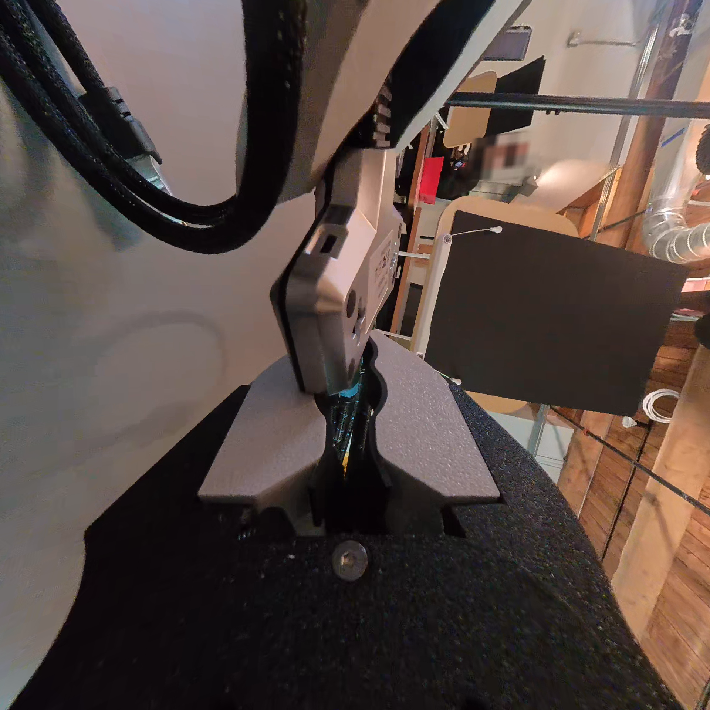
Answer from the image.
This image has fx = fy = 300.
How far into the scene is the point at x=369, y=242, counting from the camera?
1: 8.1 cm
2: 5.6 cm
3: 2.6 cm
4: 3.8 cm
1

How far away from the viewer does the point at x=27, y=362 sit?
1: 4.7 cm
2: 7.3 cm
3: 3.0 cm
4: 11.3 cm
4

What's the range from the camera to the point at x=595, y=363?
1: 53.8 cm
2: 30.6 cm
1

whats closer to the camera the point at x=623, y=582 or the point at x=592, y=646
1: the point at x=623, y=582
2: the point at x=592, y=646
2

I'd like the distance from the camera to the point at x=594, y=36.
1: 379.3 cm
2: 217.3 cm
1

